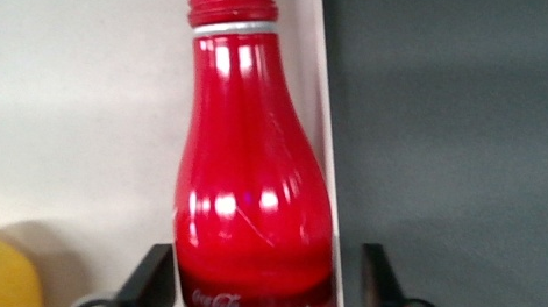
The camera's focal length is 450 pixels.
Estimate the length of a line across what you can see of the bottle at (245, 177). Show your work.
Actual span ~ 4.4 cm
Endpoints: (177, 181), (319, 173)
Apparent span = sqrt((319 - 177)**2 + (181 - 173)**2) = 142 px
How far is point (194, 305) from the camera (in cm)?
13.5
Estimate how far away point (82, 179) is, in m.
0.174
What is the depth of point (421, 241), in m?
0.180
